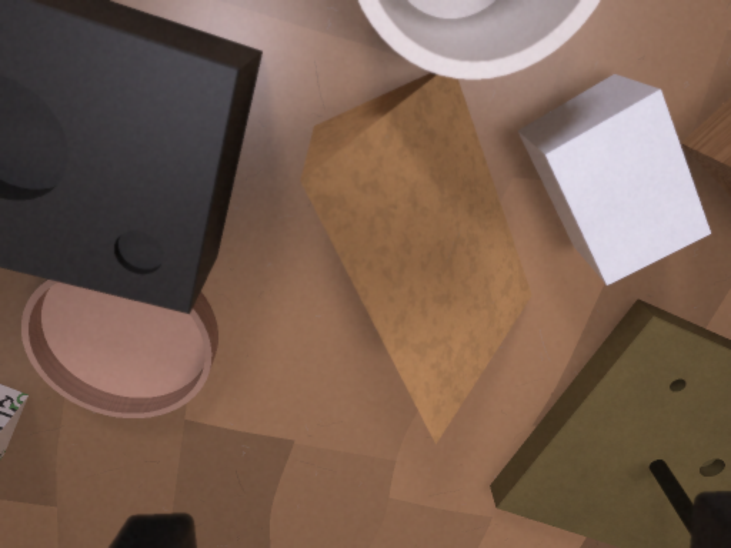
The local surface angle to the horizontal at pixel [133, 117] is 0 degrees.
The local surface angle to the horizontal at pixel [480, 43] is 79 degrees.
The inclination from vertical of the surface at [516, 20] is 12 degrees.
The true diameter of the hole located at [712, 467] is 0.4 inches.
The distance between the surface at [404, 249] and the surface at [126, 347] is 4.4 inches.
